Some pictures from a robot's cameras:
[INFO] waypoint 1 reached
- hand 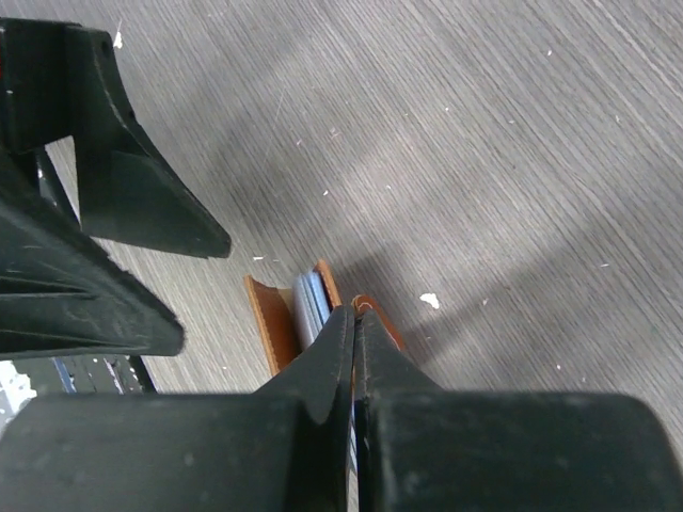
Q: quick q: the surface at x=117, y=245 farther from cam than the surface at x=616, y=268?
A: Yes
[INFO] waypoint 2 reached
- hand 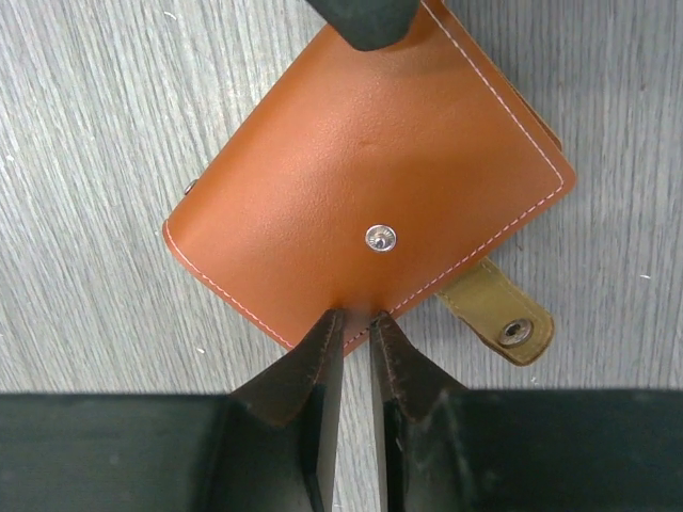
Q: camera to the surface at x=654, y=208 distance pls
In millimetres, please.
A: 141 mm from the camera.
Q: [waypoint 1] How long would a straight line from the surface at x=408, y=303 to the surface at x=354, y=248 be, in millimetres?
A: The distance is about 42 mm.
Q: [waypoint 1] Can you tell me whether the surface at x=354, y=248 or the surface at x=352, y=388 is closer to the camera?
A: Pretty sure it's the surface at x=352, y=388.
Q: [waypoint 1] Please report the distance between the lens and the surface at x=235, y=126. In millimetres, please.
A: 285 mm or so.
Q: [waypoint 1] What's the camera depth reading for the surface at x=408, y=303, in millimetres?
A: It's roughly 239 mm from the lens.
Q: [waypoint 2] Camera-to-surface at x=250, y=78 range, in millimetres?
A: 142 mm or so.
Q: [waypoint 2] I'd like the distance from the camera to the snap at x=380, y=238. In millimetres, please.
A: Close to 131 mm.
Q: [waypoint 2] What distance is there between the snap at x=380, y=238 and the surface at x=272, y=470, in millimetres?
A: Straight line: 86 mm.
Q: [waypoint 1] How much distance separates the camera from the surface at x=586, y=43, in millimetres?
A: The depth is 206 mm.
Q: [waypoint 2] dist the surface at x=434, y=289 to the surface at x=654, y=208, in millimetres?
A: roughly 76 mm
